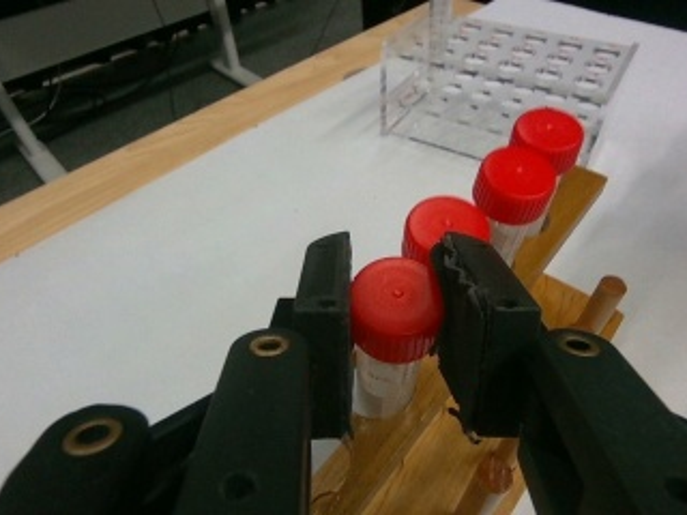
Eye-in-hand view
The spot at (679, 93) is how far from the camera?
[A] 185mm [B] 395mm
[B] 395mm

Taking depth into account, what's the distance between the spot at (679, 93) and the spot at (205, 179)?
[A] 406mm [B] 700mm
[A] 406mm

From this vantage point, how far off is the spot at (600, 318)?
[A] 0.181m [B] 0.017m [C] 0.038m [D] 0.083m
[A] 0.181m

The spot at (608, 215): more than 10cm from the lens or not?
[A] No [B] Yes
[B] Yes

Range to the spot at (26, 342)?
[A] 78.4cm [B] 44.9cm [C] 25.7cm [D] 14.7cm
[C] 25.7cm

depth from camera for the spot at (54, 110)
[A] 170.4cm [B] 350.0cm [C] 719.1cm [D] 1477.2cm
[A] 170.4cm

